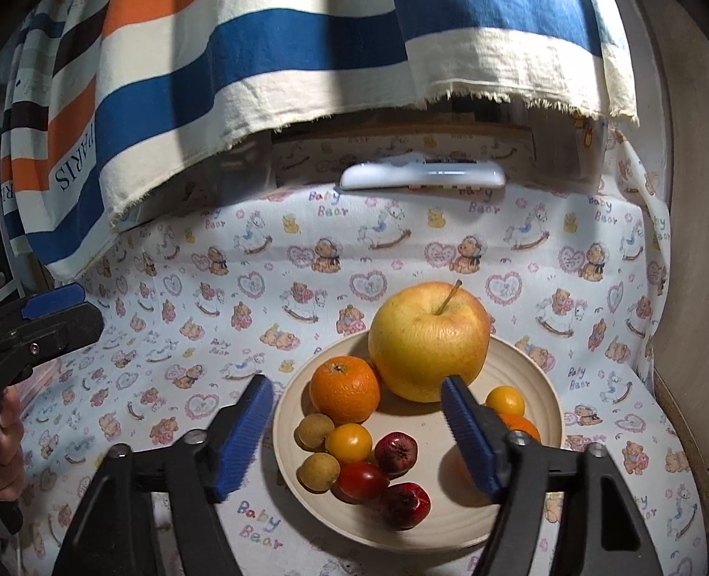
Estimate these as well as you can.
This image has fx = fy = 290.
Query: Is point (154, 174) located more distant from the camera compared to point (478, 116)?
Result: No
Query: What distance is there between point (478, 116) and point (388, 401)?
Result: 19.5 in
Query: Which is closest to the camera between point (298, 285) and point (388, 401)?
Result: Point (388, 401)
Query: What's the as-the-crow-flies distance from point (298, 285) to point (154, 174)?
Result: 7.3 in
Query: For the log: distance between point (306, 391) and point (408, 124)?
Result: 13.2 in
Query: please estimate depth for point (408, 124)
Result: 13.2 in
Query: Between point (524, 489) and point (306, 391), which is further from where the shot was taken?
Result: Point (306, 391)
